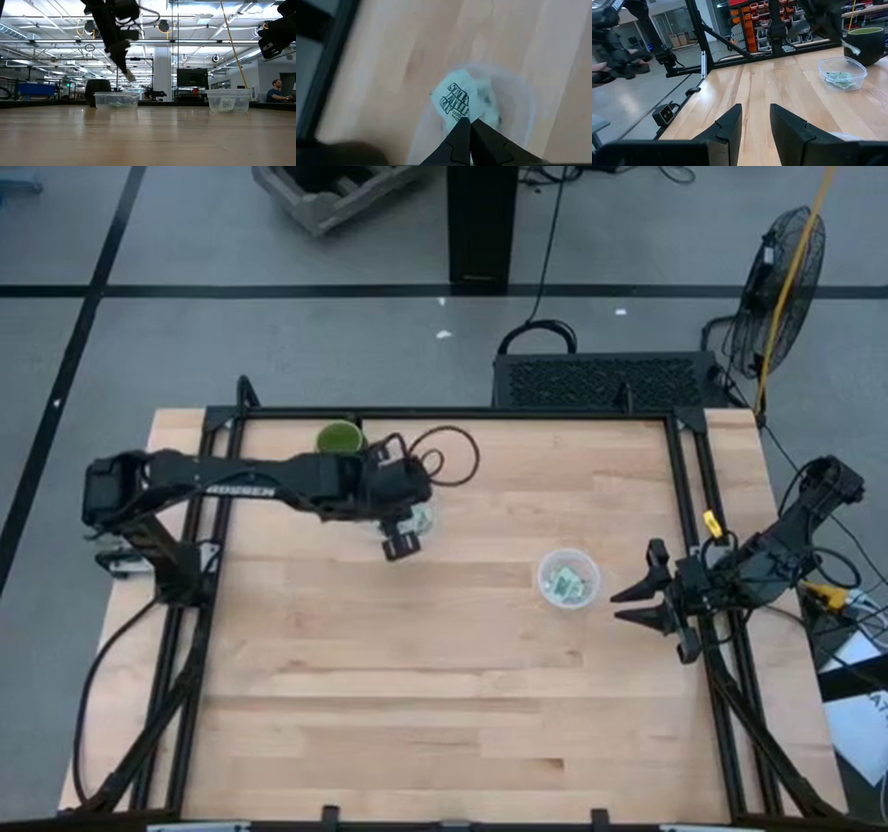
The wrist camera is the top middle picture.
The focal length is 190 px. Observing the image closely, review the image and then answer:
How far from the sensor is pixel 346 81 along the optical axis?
0.968 feet

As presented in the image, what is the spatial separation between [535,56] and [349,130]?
0.888ft

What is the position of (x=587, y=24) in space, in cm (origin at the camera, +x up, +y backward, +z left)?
(6.4, -19.7, -15.4)

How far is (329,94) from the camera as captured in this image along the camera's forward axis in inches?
11.87

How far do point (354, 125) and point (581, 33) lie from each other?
1.026 ft

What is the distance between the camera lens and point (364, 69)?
0.287 metres

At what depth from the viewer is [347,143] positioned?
9.20 inches

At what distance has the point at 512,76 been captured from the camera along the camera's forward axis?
214 millimetres

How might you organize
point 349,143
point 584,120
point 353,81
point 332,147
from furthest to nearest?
point 353,81 > point 349,143 > point 332,147 > point 584,120

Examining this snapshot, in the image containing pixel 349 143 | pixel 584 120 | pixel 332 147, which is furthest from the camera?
pixel 349 143

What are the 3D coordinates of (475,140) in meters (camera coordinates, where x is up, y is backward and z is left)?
(-0.026, -0.084, -0.014)

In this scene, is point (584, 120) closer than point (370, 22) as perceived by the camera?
Yes

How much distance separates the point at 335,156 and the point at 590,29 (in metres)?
0.298

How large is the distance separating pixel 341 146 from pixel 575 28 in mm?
295

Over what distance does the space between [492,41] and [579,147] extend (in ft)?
0.483

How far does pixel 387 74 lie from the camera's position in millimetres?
272

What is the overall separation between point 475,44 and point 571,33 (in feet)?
0.346

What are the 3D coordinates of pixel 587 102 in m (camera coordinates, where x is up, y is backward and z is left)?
(-0.020, -0.185, -0.146)

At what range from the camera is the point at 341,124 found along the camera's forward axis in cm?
28.4

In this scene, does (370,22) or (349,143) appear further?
(370,22)

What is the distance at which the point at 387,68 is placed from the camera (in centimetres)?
27.3

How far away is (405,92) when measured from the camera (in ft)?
0.842

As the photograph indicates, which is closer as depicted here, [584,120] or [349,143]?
[584,120]
